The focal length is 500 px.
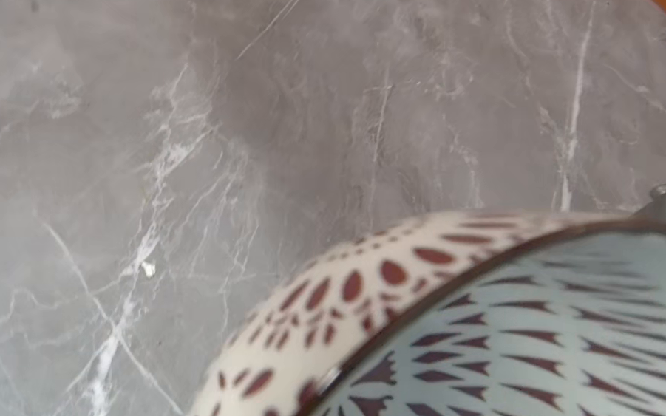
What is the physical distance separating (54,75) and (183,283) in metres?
0.146

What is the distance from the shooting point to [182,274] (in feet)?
0.779

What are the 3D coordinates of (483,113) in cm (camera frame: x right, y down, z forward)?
(9.4, -6.1, 38.4)

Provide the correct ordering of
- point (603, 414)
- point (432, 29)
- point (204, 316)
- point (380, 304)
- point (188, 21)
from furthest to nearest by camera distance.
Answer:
1. point (432, 29)
2. point (188, 21)
3. point (204, 316)
4. point (603, 414)
5. point (380, 304)

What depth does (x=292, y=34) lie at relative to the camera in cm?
35.8

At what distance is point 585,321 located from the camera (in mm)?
123

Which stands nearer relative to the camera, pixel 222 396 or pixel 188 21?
pixel 222 396

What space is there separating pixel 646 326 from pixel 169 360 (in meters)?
0.168

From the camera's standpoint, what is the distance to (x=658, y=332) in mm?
118

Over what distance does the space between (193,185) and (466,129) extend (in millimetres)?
191

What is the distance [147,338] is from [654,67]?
0.451m

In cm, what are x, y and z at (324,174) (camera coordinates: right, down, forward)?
(-0.8, -1.9, 30.4)

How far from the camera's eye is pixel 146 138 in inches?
10.55

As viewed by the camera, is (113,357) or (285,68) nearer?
(113,357)

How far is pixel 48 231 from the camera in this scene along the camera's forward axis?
218 millimetres

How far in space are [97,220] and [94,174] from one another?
2.7 centimetres

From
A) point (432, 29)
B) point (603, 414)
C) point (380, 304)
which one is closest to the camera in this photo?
point (380, 304)

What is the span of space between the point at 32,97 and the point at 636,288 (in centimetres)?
27.4

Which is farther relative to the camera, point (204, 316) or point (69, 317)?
point (204, 316)

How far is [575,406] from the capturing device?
0.133 m

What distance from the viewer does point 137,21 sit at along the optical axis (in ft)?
1.023

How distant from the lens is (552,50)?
45.2 centimetres

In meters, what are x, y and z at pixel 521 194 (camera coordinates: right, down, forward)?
(0.107, -0.008, 0.354)
